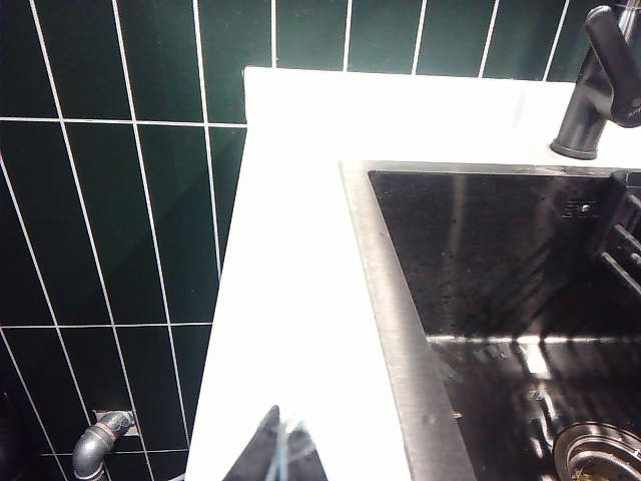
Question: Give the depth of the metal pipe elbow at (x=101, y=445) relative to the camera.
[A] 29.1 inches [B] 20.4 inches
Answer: [A] 29.1 inches

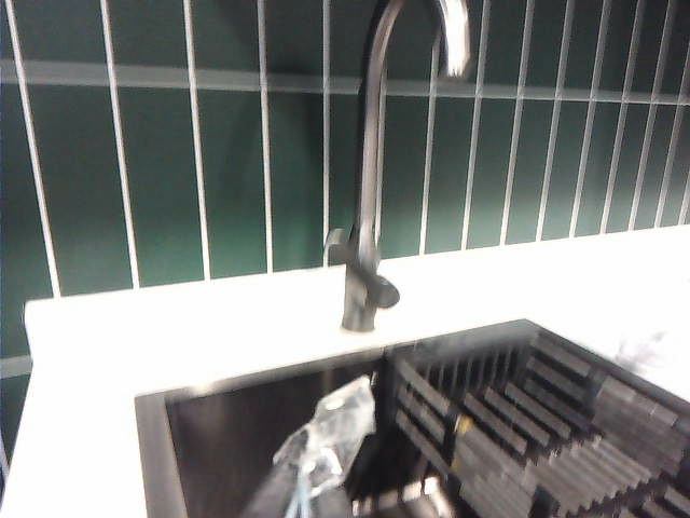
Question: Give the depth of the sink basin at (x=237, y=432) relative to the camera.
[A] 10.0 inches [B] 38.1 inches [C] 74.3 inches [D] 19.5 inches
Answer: [D] 19.5 inches

